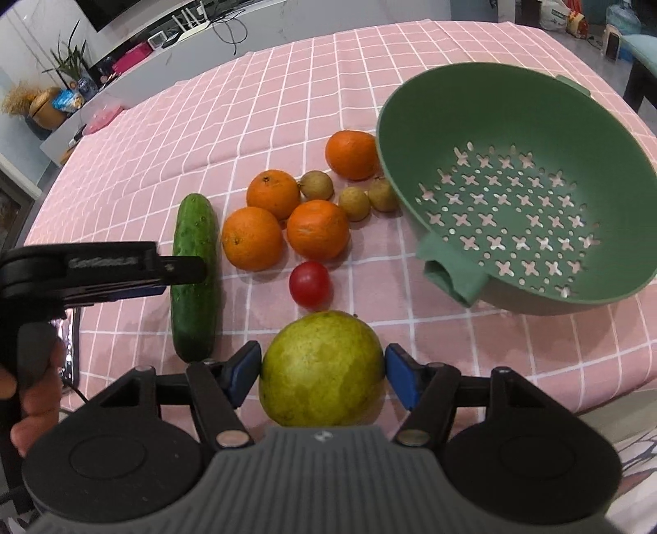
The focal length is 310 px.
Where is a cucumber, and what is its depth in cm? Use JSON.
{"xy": [194, 315], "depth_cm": 20.0}
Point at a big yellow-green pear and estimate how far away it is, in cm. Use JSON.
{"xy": [322, 368], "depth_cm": 11.6}
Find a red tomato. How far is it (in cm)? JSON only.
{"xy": [309, 284], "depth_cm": 20.1}
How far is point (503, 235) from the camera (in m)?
0.199
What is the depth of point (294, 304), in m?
0.221
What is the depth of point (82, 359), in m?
0.252
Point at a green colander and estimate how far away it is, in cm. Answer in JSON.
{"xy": [530, 197], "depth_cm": 20.6}
